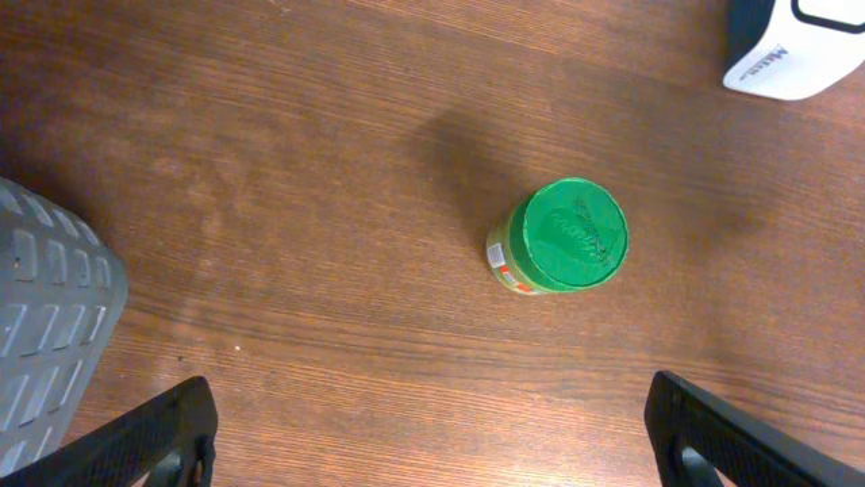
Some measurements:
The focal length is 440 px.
Is the grey basket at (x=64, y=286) positioned to the left or right of the gripper in this frame? Use a full sentence.
Answer:
To line up with the grey basket, the gripper must shift left.
Does the TCP fall short of the grey basket after 20 centimetres along its heading?
Answer:
No
